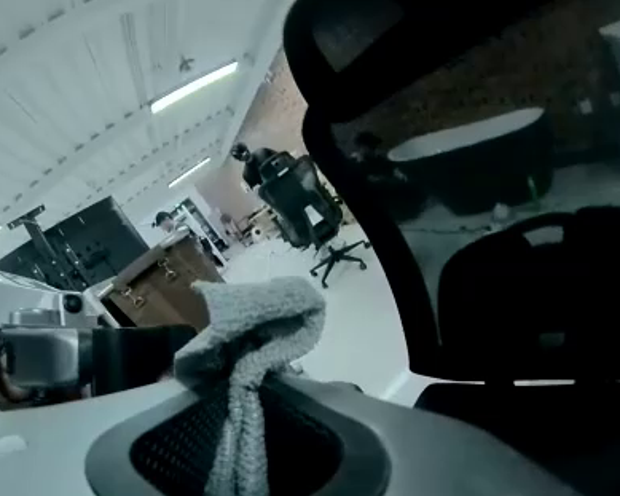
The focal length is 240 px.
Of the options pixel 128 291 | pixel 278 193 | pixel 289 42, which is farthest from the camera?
pixel 278 193

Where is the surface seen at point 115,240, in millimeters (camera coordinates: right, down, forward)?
(-1193, -54, 1181)

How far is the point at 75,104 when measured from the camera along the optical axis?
1.372 meters

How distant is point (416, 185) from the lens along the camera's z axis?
315mm

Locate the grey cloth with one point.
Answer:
(249, 319)

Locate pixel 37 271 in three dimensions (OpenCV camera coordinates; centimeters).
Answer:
(-137.7, 12.6, 74.0)

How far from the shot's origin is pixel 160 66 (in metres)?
1.861

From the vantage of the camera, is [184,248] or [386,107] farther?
[184,248]

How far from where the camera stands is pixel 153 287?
21.56 inches

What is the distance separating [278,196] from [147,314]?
4.904 feet

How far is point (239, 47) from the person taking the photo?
8.262 ft

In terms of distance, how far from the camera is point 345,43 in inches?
9.14

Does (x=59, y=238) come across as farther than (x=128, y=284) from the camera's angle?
Yes

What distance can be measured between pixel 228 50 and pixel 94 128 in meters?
1.915

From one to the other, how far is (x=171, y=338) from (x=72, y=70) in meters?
2.510

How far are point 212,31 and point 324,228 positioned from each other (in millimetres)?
2447

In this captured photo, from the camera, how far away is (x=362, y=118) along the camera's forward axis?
30.1cm

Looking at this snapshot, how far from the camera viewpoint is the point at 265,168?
1808 millimetres
